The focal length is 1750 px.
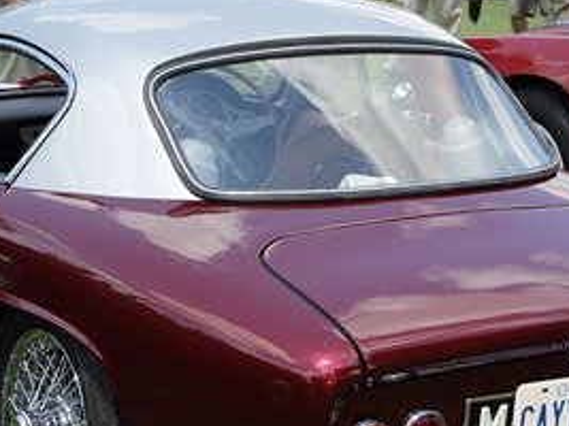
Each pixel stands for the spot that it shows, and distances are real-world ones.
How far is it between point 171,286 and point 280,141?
0.76 meters

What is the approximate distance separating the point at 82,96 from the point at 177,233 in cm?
68

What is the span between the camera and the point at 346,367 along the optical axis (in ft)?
11.5

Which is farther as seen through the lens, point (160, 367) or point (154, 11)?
point (154, 11)

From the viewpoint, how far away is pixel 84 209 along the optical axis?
430cm

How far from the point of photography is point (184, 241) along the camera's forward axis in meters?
4.04

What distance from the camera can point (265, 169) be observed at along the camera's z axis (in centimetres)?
441

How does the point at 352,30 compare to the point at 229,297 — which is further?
the point at 352,30

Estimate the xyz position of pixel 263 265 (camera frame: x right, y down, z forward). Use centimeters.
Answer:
(-5, 12, 389)

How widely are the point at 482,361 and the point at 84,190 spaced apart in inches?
48.3

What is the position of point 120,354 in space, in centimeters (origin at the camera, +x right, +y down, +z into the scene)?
(-37, 32, 389)

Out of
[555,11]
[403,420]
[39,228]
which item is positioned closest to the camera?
[403,420]

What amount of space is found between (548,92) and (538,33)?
48 centimetres

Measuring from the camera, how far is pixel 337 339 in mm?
3568

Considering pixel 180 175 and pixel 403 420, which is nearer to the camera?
pixel 403 420

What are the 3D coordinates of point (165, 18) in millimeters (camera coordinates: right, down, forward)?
(-332, -542, 4861)

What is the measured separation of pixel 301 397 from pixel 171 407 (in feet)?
1.26

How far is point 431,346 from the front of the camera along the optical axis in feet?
11.8

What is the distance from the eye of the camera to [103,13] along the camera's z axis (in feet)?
16.3

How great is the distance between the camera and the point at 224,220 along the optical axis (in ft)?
13.6

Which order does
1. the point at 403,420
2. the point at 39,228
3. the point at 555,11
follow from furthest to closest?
the point at 555,11 > the point at 39,228 > the point at 403,420

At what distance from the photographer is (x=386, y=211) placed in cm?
428

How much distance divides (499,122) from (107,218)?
4.08 feet
